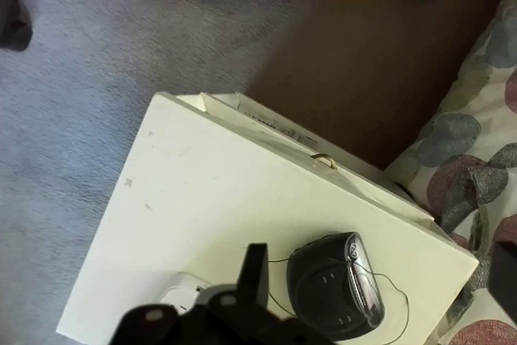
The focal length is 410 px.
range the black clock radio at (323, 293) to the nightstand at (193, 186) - 0.21 metres
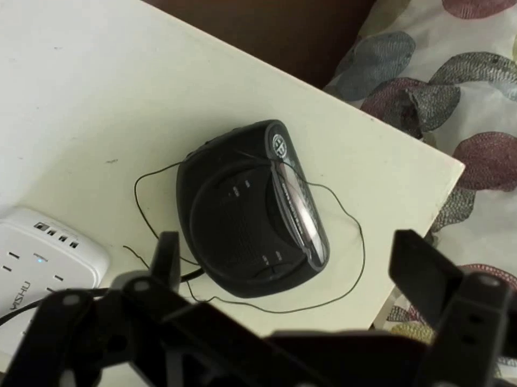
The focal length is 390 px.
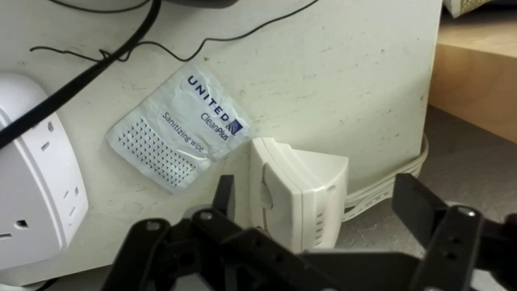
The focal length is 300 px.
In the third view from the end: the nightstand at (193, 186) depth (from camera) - 0.51 metres
